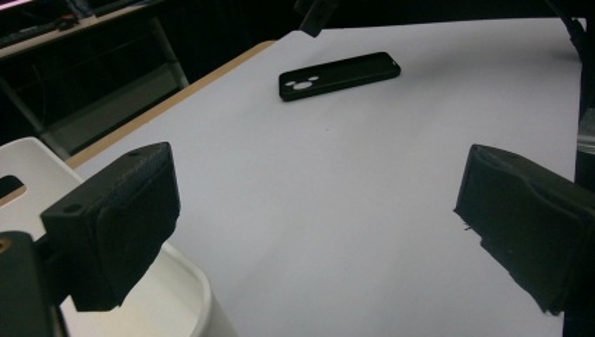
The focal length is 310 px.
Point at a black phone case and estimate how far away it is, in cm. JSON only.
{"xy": [348, 73], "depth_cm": 44.1}
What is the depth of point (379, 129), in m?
0.320
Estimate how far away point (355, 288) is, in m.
0.191
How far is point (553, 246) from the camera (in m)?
0.062
